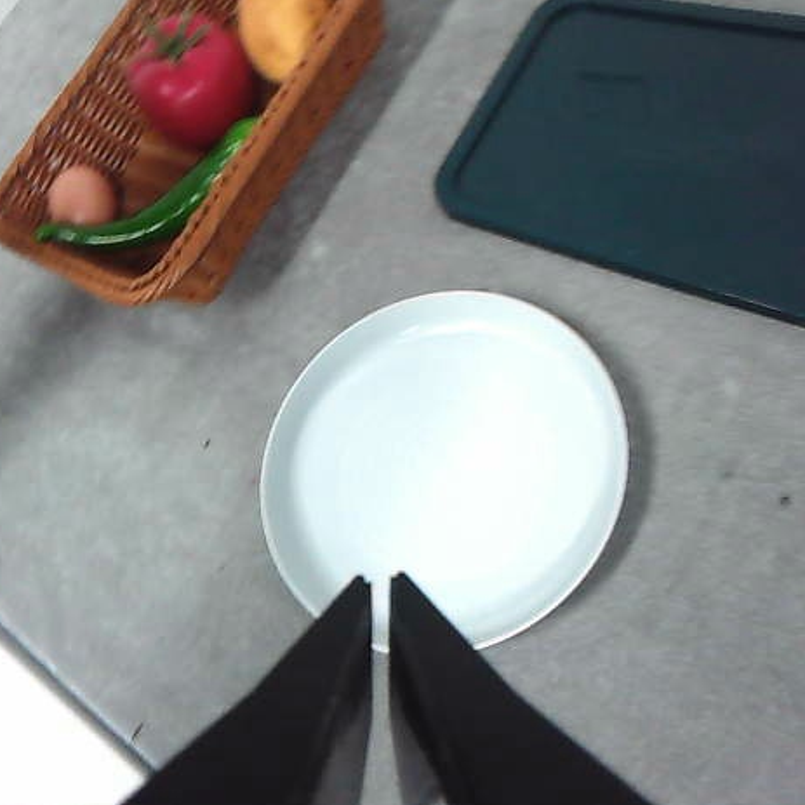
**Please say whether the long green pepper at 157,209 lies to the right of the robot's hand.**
No.

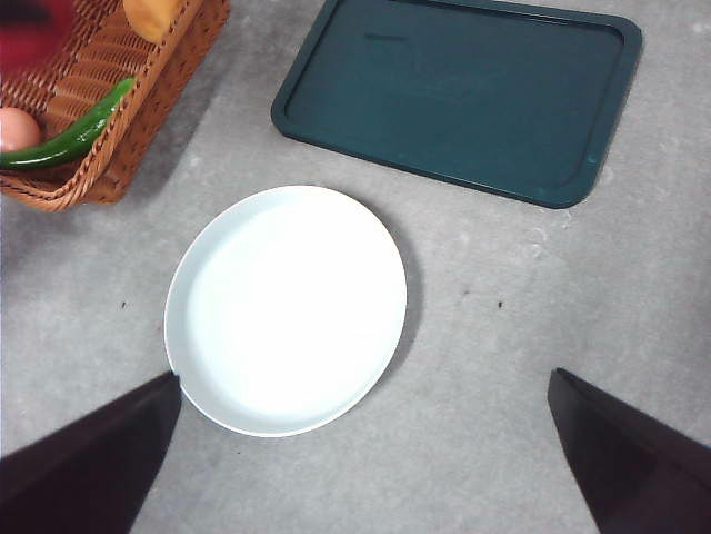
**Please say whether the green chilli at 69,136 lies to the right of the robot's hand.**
No.

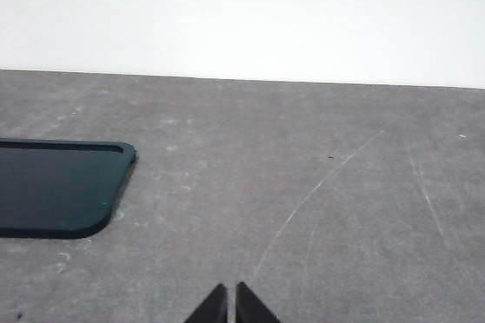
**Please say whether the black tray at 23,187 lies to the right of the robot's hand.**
No.

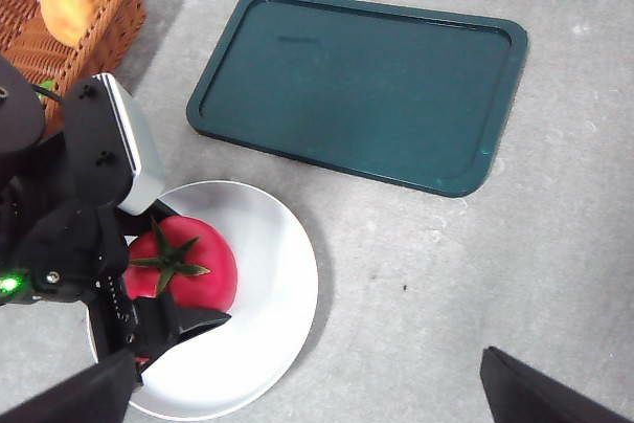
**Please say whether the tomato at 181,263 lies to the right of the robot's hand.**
No.

